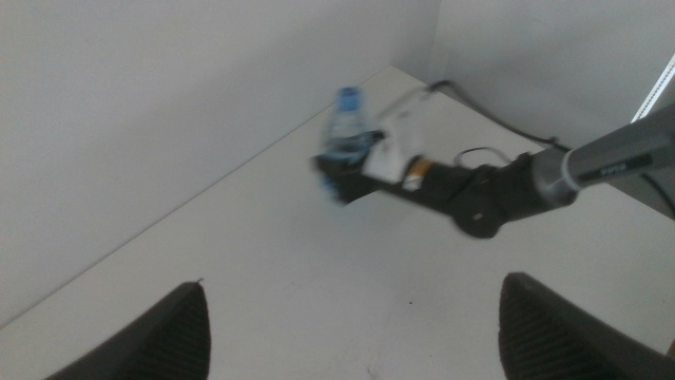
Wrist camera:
- Compute the distance along the gripper's forward axis from the finger tips to the bottle at column 343, row 121. Report lengths in centimeters.
- 43.5 cm
